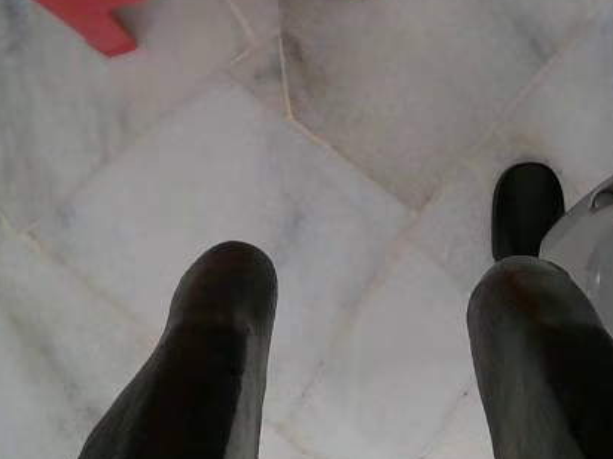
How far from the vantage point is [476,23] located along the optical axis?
611 mm

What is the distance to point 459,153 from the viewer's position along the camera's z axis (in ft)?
2.036

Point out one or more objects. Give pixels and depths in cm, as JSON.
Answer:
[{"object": "marble floor", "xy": [148, 222], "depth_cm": 68.6}]

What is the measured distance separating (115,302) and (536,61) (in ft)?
1.739

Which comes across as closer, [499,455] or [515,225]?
[499,455]

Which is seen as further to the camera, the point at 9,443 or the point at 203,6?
the point at 9,443

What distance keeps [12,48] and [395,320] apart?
53.1 centimetres

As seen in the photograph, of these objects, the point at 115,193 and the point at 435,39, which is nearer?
the point at 435,39

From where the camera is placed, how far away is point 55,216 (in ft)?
2.323

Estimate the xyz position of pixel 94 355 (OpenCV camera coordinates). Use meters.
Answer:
(-0.252, 0.151, 0.711)

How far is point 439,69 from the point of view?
0.620 metres

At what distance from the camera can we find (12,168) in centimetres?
71.5

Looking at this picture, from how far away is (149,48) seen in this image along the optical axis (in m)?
0.672

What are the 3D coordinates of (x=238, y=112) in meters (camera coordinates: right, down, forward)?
(-0.073, -0.126, 0.659)

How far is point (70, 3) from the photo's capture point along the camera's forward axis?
0.543 meters

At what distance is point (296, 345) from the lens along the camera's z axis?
2.173ft

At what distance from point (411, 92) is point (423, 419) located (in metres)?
0.351

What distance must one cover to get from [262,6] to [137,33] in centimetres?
14.3
